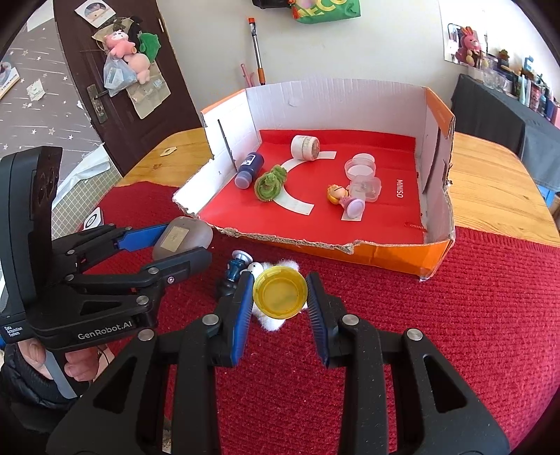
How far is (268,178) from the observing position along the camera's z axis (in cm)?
23.7

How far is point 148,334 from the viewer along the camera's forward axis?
62mm

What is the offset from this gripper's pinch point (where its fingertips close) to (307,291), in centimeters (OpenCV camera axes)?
(1.4, -0.1, -1.9)

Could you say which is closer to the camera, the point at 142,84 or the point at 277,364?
the point at 277,364

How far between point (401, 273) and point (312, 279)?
11.1 centimetres

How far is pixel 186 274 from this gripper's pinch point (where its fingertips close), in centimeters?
6.3

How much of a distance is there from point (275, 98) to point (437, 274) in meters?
0.320

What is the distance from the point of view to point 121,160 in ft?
3.416

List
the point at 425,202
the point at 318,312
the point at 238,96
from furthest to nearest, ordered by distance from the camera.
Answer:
the point at 238,96 > the point at 425,202 > the point at 318,312

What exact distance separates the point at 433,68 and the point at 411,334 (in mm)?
1314

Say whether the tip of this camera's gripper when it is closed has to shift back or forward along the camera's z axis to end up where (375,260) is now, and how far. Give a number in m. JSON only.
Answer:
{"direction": "forward", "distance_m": 0.024}

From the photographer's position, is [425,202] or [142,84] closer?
[425,202]

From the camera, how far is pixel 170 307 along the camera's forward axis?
19.2cm

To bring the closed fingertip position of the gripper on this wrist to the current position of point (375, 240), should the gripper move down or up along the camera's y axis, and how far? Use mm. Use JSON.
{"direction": "up", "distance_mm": 21}

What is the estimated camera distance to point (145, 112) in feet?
3.569

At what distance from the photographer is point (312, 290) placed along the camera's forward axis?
0.097m

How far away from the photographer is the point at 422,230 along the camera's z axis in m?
0.170

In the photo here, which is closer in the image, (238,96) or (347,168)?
(347,168)

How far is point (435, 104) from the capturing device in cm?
15.5

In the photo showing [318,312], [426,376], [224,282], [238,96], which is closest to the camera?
[426,376]

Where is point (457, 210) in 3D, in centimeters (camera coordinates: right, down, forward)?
(21.4, -1.5, 19.3)

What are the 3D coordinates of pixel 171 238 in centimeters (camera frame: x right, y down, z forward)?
(-8.6, 1.2, 16.0)

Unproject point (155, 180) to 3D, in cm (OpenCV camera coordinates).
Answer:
(-26.3, -9.2, 40.4)

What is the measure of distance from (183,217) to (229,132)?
178 mm

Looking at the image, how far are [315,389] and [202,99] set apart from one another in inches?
70.77

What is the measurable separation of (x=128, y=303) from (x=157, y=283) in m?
0.027

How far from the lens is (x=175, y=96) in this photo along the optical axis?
128.2 cm
